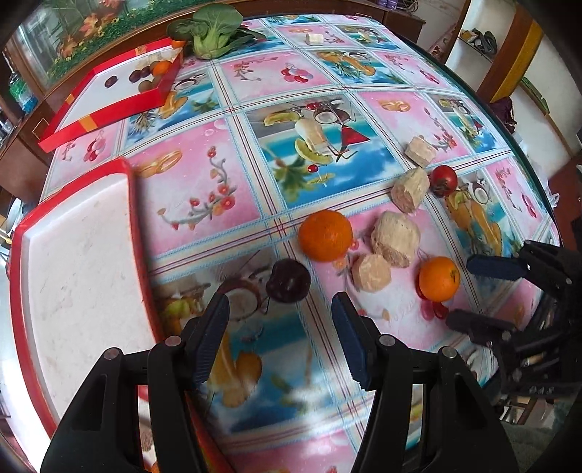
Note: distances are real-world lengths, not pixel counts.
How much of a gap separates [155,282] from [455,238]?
264 millimetres

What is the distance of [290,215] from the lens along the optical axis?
6.73 inches

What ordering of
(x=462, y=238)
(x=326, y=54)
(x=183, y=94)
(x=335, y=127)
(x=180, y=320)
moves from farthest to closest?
(x=326, y=54), (x=183, y=94), (x=335, y=127), (x=462, y=238), (x=180, y=320)

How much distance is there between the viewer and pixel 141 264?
135 millimetres

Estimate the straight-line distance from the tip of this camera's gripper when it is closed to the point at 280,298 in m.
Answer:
0.004

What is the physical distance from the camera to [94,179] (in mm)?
160

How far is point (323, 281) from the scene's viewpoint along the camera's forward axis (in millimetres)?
154

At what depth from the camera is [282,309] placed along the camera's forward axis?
0.147 m

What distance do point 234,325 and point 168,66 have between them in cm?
34.5

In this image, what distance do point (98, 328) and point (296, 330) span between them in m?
0.164

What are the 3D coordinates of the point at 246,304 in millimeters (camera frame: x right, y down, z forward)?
(-23, 45, 148)

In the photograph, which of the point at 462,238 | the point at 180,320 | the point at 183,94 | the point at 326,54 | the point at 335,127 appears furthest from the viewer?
the point at 326,54

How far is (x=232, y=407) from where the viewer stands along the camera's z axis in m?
0.122

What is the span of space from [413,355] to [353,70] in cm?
35.3

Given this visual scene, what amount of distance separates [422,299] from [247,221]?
0.497ft

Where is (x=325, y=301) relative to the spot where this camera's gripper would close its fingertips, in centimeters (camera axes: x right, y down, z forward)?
(3.2, 0.9, 1.8)

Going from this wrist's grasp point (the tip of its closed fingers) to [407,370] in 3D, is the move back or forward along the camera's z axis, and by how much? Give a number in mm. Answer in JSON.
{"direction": "back", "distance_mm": 74}

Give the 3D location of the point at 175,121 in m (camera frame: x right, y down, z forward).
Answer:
(-0.120, -0.134, 0.211)

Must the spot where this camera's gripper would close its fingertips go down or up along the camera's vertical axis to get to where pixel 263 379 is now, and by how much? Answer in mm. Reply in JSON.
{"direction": "down", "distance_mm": 60}

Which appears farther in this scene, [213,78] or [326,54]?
[326,54]

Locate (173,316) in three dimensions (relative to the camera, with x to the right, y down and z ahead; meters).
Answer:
(-0.078, 0.057, 0.144)

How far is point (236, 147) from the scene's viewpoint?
0.194 m

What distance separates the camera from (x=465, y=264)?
15.5 centimetres

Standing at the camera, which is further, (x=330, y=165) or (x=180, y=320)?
(x=330, y=165)

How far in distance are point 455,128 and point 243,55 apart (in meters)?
0.342

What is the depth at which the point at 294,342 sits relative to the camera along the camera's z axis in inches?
5.49
